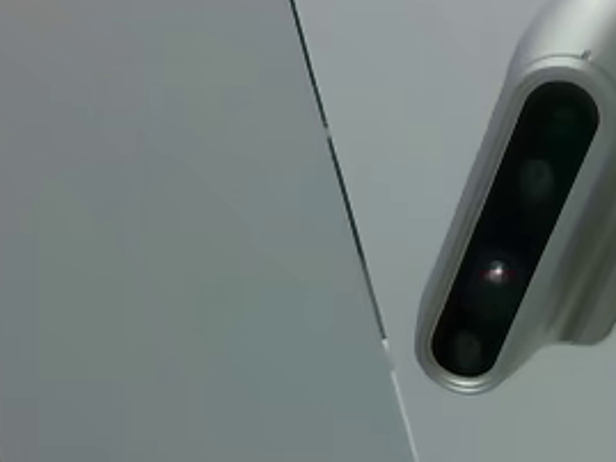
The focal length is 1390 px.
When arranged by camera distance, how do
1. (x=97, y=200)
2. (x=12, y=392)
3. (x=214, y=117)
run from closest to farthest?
(x=12, y=392)
(x=97, y=200)
(x=214, y=117)

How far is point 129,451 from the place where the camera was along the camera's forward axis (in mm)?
646

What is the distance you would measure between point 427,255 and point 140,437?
30.2cm

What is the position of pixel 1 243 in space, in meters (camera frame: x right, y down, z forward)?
(-0.134, 0.005, 0.607)

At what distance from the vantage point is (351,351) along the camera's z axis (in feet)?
2.861

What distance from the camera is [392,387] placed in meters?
0.910

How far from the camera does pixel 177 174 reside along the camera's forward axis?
74.9 centimetres

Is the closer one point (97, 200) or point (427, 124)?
point (97, 200)

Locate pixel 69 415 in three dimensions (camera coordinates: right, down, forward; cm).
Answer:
(-10.6, 8.2, 61.5)

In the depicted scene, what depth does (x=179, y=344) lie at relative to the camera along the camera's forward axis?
2.319ft

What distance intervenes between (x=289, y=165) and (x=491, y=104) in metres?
0.130

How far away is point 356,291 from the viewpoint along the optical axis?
2.956ft

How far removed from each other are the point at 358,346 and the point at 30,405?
328 millimetres

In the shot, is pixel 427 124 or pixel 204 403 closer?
pixel 204 403

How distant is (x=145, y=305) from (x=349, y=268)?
0.239 meters

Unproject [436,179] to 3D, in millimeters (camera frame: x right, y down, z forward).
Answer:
(81, -32, 896)

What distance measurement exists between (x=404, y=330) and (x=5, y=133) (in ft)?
1.183

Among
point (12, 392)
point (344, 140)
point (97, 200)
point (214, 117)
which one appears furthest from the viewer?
point (344, 140)

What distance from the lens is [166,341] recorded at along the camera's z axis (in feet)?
2.287

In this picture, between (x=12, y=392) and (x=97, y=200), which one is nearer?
(x=12, y=392)

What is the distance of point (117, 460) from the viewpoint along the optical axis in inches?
25.06

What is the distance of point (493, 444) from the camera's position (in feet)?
2.925

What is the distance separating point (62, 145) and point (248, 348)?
0.550 feet
